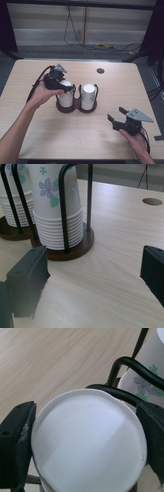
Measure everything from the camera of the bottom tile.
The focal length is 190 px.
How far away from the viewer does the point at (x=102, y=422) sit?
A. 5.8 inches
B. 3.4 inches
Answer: B. 3.4 inches
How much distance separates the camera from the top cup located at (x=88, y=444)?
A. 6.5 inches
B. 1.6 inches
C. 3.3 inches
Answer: C. 3.3 inches
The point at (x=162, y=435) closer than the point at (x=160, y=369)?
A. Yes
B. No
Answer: A. Yes
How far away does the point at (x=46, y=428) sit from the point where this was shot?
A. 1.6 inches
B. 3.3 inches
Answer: B. 3.3 inches
